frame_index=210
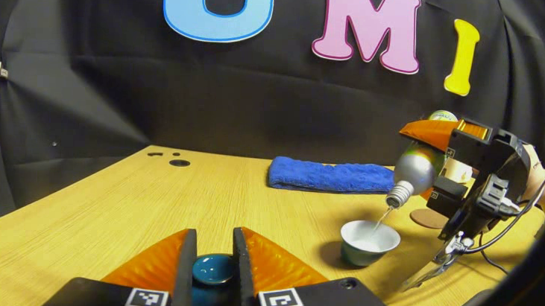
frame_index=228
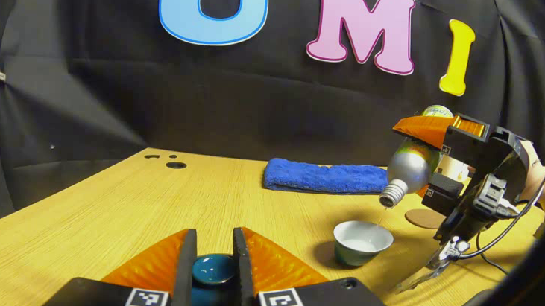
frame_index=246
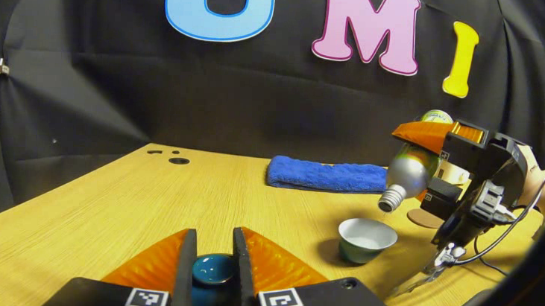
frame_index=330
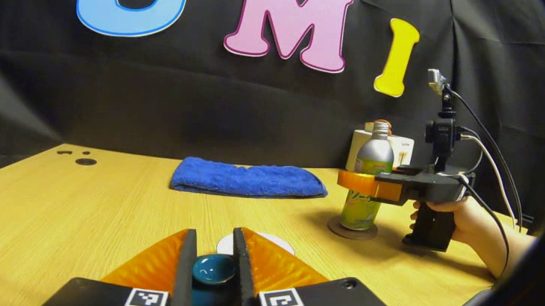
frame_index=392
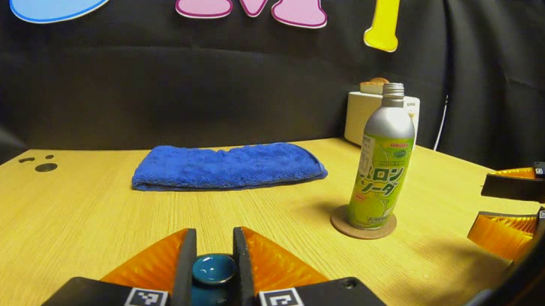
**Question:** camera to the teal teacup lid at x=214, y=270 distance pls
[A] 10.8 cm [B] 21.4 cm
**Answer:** A

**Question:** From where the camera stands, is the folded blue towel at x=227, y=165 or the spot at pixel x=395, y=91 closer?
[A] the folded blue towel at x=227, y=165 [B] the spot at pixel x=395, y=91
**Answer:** B

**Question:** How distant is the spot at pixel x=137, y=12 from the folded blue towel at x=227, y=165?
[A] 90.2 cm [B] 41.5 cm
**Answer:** B

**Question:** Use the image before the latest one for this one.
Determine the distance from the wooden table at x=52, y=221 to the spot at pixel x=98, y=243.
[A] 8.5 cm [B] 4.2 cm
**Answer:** A

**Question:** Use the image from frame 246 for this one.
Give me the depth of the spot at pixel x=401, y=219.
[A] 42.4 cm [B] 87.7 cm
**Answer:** A

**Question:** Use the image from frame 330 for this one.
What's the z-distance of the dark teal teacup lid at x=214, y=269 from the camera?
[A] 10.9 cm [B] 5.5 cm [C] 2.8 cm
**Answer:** A

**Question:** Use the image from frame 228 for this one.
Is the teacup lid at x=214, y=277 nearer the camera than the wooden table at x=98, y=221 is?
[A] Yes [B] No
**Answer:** A

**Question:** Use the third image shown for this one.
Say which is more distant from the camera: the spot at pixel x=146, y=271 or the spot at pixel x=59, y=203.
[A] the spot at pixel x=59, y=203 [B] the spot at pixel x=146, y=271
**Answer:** A

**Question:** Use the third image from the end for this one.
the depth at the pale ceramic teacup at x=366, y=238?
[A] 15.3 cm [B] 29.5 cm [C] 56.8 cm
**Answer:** B

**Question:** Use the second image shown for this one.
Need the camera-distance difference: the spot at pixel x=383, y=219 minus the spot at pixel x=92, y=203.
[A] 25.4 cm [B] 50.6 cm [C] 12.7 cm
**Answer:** C

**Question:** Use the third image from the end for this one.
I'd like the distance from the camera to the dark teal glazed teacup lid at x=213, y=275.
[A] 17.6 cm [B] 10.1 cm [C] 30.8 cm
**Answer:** B

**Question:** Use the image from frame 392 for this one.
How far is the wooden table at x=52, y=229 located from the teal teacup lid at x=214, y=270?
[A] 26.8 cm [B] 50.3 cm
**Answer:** A

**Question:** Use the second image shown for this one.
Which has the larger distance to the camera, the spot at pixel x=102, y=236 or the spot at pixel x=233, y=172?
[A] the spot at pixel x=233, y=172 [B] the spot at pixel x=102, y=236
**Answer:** A

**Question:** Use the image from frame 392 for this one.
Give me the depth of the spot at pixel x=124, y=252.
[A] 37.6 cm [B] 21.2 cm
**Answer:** B

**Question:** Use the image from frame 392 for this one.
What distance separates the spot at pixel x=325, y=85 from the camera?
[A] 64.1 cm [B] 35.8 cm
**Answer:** A

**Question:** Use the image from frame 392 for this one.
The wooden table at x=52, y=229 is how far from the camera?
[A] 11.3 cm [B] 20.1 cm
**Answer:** B

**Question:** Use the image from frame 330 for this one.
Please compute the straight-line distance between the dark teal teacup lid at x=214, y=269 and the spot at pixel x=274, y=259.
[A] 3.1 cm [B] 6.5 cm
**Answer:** A

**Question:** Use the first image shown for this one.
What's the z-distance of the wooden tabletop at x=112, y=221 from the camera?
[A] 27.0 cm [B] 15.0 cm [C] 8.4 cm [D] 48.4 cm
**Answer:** A

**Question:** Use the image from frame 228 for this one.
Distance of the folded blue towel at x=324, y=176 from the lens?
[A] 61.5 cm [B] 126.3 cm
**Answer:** A

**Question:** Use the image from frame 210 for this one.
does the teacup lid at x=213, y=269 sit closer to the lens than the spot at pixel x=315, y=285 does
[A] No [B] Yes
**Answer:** A

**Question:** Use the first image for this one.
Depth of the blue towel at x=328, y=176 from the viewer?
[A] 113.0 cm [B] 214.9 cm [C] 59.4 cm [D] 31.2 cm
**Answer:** C

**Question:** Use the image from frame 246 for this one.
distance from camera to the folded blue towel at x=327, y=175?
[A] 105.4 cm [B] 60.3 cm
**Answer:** B

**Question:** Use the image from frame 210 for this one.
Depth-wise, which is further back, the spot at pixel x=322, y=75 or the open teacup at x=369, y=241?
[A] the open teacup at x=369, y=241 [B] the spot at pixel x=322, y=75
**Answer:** B

